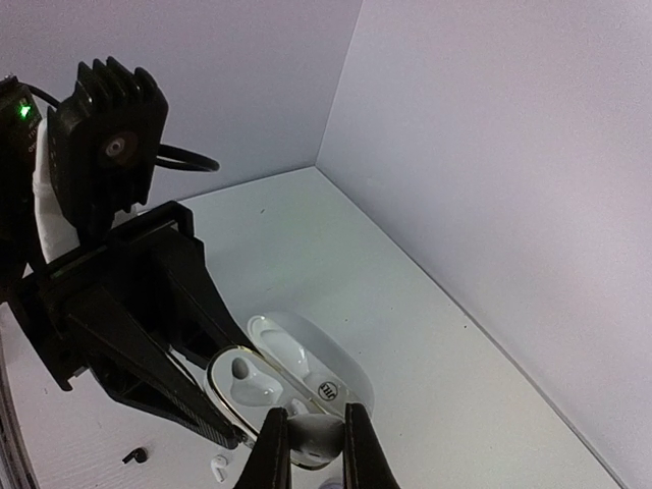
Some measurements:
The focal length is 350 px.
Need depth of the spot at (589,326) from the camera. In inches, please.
Close to 17.1 in.
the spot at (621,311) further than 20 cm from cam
Yes
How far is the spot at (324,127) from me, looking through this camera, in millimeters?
About 760 mm.
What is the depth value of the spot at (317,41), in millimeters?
The spot at (317,41) sits about 572 mm away.
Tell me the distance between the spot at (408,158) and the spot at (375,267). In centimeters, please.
Looks like 21.2 cm.
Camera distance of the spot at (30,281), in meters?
That's 0.110 m.
